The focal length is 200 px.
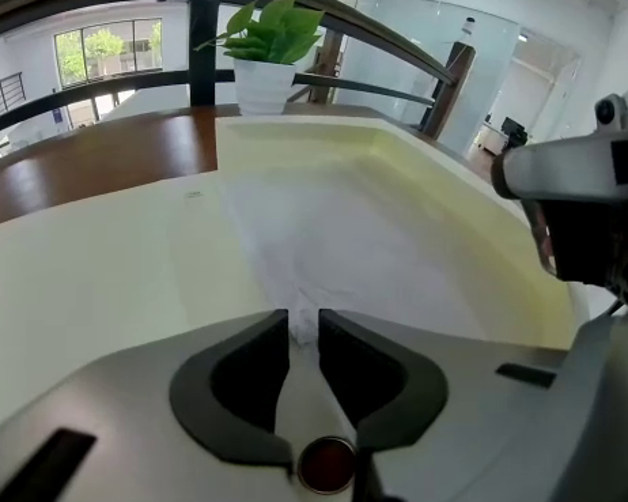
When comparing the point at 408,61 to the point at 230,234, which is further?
the point at 408,61

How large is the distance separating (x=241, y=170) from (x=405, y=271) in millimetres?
176

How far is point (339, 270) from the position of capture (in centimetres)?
13.7

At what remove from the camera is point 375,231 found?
165 mm

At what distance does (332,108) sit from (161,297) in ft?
1.827

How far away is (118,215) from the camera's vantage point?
122mm

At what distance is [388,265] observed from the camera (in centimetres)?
14.6

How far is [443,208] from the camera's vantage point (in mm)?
197

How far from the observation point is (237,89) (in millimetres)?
254

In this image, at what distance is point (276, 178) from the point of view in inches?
7.52

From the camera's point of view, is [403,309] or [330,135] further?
[330,135]

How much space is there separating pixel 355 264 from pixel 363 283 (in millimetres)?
14

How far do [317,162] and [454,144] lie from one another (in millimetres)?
3502

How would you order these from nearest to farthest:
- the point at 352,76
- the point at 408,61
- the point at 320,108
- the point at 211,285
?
the point at 211,285 < the point at 320,108 < the point at 408,61 < the point at 352,76

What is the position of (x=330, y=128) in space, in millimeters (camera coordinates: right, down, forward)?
(20, -132, 198)

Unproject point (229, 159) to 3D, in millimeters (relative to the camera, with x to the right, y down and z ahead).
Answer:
(-84, -88, 179)

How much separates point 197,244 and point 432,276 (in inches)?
6.72

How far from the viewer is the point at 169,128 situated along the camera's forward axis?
0.226 meters

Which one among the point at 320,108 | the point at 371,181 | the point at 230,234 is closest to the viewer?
the point at 230,234

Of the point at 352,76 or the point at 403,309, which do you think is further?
the point at 352,76

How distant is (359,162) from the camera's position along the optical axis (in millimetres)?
237

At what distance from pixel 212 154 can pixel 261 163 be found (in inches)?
2.62

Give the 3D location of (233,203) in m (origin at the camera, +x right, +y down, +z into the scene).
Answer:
(-0.067, -0.038, 0.160)
